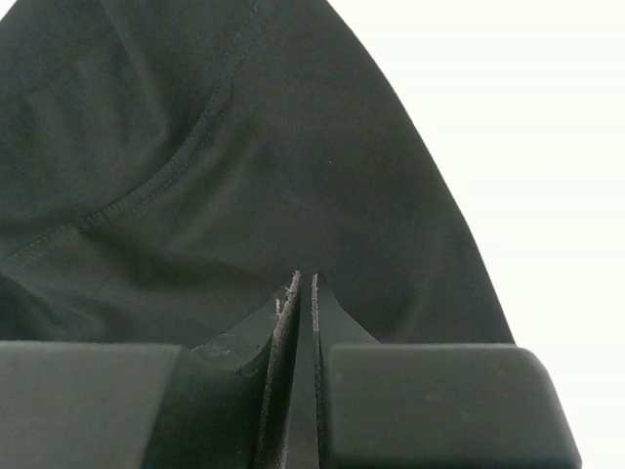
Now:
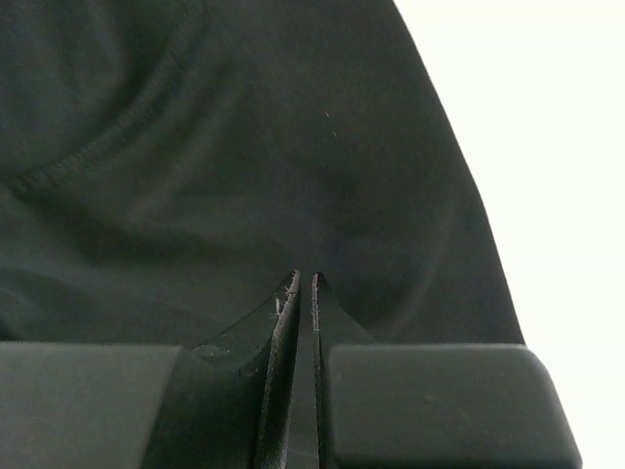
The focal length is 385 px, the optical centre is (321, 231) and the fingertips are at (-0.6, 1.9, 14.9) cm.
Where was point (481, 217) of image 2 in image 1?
[470, 243]
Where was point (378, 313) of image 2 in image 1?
[381, 326]
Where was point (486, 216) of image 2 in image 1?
[474, 242]
